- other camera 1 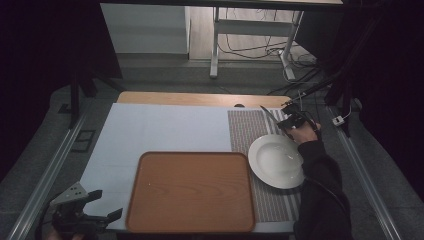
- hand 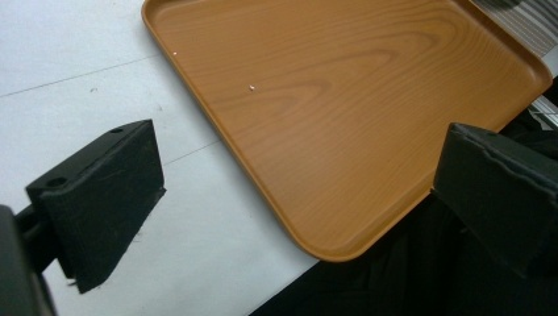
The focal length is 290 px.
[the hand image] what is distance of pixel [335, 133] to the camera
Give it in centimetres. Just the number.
22.7

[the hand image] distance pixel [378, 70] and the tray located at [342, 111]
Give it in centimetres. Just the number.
7.0

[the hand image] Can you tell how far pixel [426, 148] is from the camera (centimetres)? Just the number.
24.3

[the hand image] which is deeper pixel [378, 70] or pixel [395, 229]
pixel [378, 70]

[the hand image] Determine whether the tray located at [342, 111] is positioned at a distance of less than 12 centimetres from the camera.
no

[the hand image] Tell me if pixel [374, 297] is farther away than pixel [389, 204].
no

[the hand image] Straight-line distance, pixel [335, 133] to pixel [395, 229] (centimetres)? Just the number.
8.4

